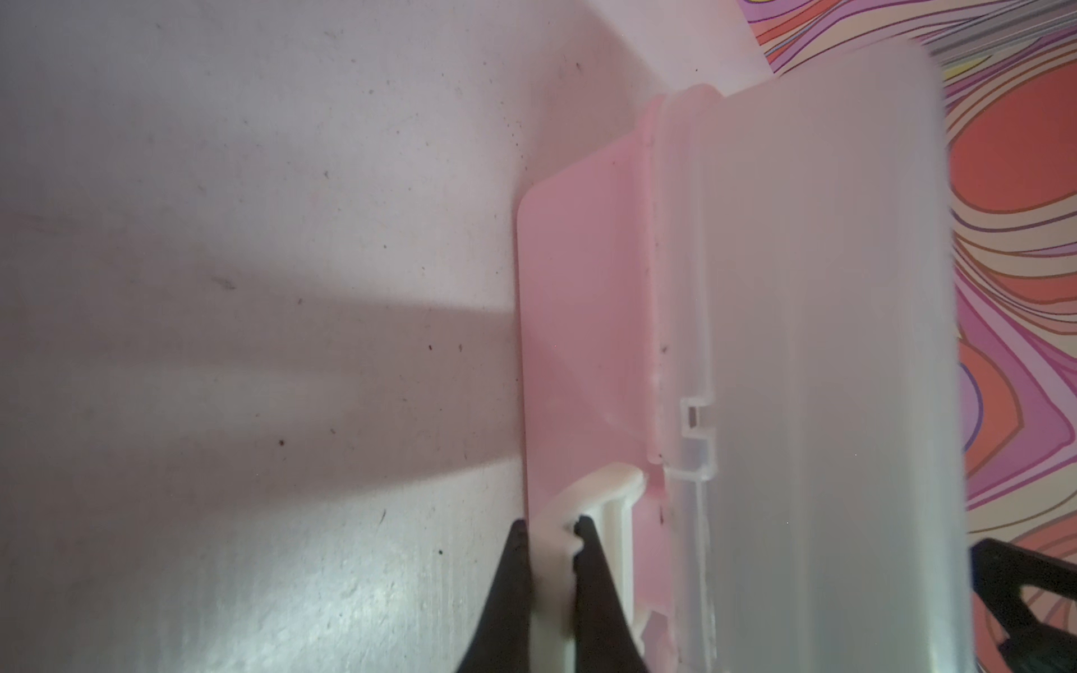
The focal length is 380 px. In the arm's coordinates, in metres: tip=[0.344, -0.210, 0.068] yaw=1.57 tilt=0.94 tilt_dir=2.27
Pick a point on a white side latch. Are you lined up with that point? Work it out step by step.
White side latch: at (606, 483)
Spot straight below the gripper: (422, 496)
Gap right in the image ≈ 0.021 m
Gap up in the image ≈ 0.011 m
Image right, in the arm's axes = (cos(yaw), sin(yaw)) = (cos(1.57), sin(1.57)) = (0.001, 1.000)
Image up, in the arm's axes = (-sin(yaw), cos(yaw)) = (-1.000, 0.001)
Move = gap right × image right + gap up × image up = 0.021 × (0.001, 1.000) + 0.011 × (-1.000, 0.001) = (-0.011, 0.021) m
Target = tip + move = (0.344, -0.210) + (-0.011, 0.021) = (0.333, -0.189) m
Distance to move = √((-0.011)² + 0.021²) = 0.024 m
Lined up (within 0.02 m)? 0.024 ≥ 0.02, so no
